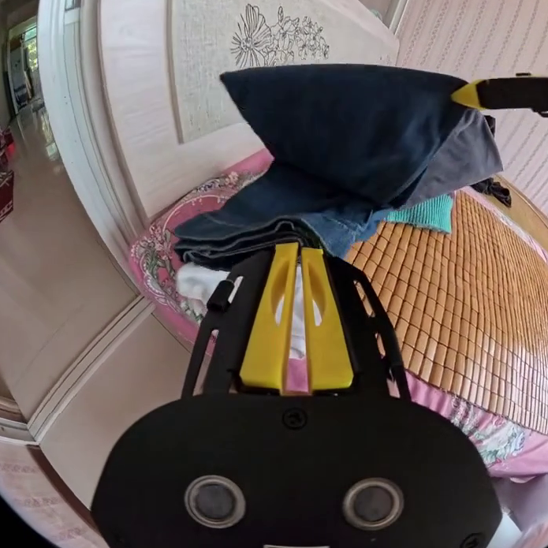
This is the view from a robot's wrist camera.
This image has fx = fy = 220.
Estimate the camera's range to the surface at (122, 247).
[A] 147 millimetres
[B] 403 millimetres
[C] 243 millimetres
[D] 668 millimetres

D

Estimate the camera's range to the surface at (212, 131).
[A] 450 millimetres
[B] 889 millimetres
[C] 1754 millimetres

A

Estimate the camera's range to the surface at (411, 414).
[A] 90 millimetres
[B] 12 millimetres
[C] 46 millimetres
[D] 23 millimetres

C

